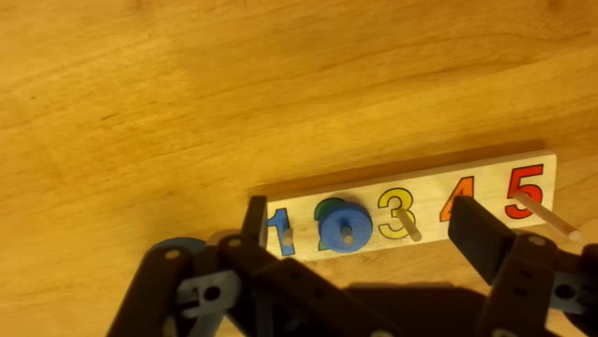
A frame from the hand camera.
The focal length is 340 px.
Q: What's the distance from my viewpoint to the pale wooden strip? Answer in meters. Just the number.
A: 0.24
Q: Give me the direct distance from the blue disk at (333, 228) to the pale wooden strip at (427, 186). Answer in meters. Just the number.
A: 0.07
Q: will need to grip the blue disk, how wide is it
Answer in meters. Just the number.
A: 0.04
